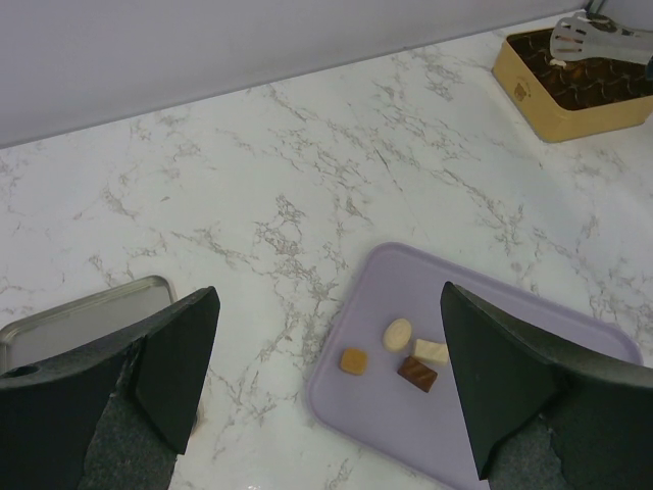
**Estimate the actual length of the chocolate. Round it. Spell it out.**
Four centimetres.

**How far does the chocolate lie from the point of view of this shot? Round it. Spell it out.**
Forty-two centimetres.

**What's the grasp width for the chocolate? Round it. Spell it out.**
Three centimetres.

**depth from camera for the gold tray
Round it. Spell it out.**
Fifty-five centimetres.

